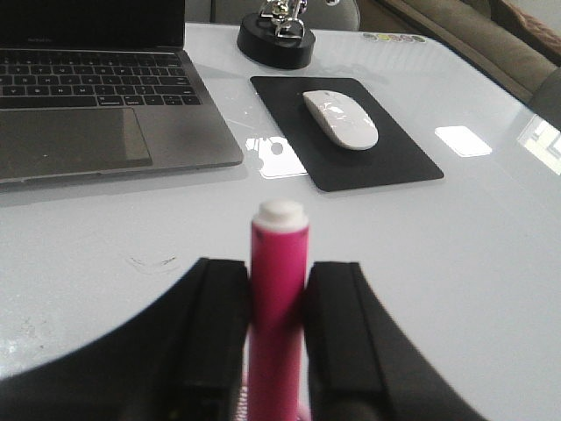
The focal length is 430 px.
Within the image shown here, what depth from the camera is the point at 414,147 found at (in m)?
0.509

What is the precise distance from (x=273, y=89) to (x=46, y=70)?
244 millimetres

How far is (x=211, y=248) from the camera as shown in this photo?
12.92 inches

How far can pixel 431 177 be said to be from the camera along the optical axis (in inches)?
18.59

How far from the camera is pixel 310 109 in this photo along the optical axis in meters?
0.494

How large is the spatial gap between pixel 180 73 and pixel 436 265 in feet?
1.095

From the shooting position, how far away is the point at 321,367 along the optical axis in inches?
3.14

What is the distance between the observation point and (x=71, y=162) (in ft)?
1.129

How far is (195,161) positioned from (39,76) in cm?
17.7

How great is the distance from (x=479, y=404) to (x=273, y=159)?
263 mm

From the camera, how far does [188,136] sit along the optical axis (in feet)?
1.331

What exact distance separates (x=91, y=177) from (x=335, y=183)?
21.8 cm

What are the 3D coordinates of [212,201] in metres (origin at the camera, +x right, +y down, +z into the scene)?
(-0.058, 0.009, 0.364)

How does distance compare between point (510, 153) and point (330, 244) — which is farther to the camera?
point (510, 153)

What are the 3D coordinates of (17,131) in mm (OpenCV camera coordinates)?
(-215, -49, 354)

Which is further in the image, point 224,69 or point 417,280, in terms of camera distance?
point 224,69

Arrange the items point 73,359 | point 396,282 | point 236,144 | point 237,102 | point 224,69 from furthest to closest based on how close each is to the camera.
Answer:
point 224,69 → point 237,102 → point 236,144 → point 396,282 → point 73,359

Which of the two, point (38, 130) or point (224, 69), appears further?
point (224, 69)

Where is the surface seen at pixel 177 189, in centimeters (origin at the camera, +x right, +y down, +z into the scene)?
(-8.8, -0.2, 36.4)

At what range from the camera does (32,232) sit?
0.984 feet

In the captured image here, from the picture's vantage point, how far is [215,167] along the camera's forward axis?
15.54 inches

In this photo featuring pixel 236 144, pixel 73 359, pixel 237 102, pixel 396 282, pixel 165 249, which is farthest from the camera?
pixel 237 102

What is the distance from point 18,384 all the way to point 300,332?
67 millimetres
